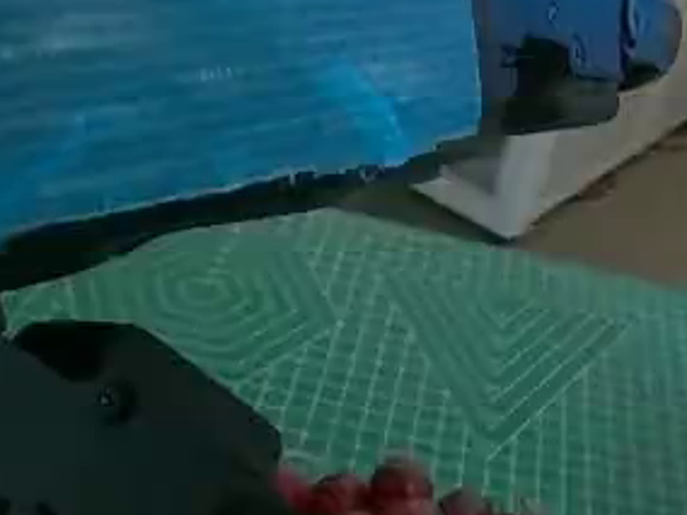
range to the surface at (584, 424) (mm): 377
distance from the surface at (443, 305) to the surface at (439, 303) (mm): 3
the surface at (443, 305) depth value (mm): 433
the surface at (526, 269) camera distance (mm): 472
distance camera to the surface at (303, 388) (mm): 371
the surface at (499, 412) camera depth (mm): 375
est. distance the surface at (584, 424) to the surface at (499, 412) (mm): 36
